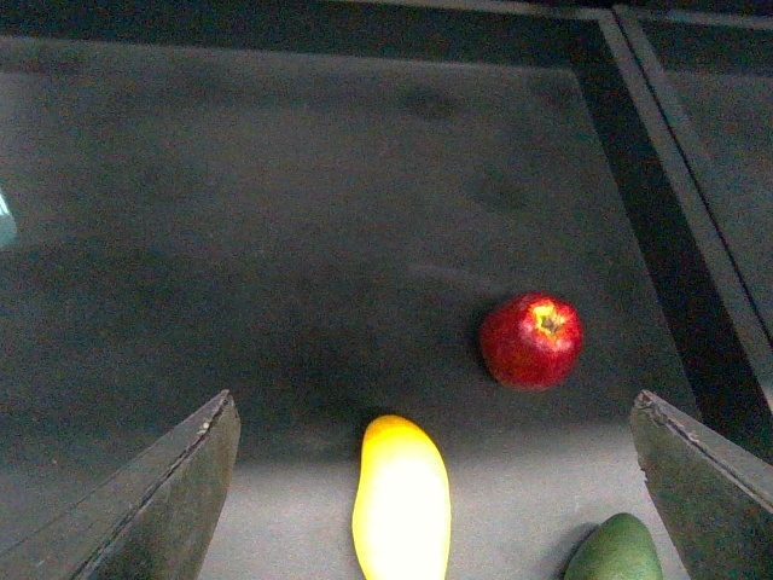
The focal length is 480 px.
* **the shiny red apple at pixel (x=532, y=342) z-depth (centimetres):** 33.2
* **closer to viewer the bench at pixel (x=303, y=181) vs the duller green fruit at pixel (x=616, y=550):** duller green fruit
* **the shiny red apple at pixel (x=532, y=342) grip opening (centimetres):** 7.4
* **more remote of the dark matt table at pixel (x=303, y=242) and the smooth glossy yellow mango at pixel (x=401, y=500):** dark matt table
